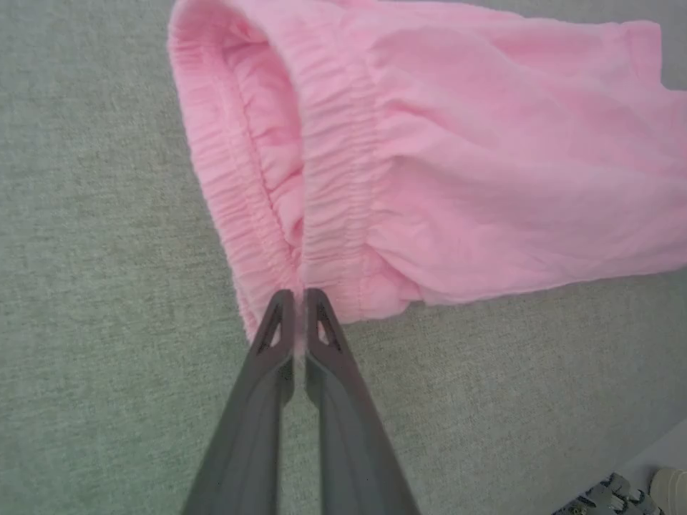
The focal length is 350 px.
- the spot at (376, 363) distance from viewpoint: 13.6 cm.
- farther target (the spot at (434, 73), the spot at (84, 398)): The spot at (434, 73).
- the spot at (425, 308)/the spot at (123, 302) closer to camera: The spot at (123, 302).
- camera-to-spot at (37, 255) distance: 9.8 cm.
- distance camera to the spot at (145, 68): 12.4 cm.
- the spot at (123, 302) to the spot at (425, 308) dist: 11.1 cm.
